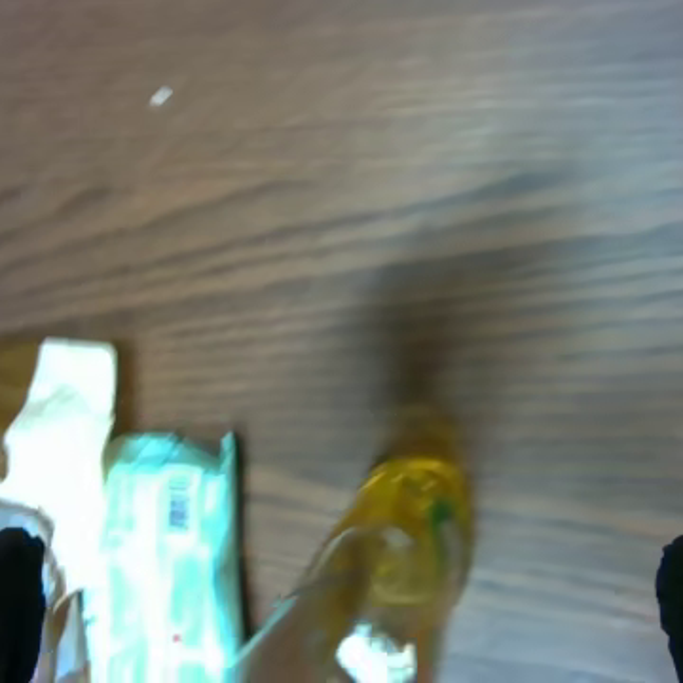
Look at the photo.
forward gap from fingertips along the approach axis to the teal packet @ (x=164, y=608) = 11.2 cm
lateral correction for the teal packet = Left
